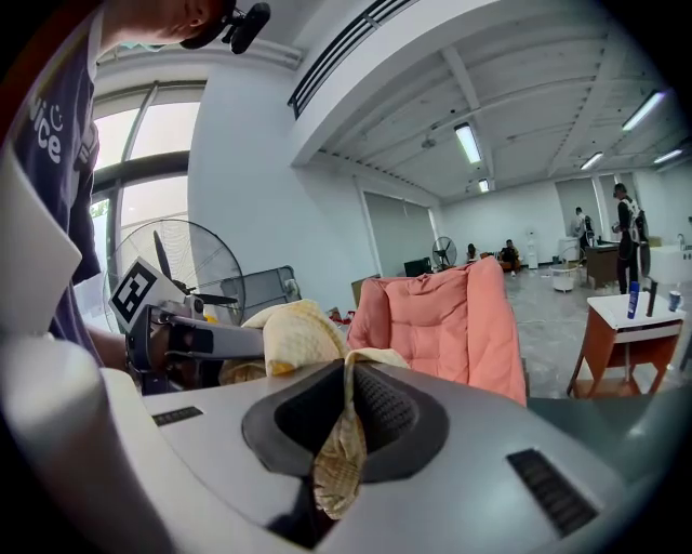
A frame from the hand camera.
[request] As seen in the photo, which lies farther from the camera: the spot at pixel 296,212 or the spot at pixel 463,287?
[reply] The spot at pixel 296,212
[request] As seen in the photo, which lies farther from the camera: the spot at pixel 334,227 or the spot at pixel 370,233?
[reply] The spot at pixel 370,233
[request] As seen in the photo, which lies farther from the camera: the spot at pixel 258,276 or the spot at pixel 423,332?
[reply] The spot at pixel 258,276
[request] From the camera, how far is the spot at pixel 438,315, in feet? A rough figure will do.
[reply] About 2 feet
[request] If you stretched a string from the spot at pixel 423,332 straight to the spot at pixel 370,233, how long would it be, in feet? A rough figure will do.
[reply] About 7 feet
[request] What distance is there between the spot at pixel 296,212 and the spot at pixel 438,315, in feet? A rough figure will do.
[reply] About 6 feet
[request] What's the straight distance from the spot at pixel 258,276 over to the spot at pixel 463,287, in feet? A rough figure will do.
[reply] About 5 feet
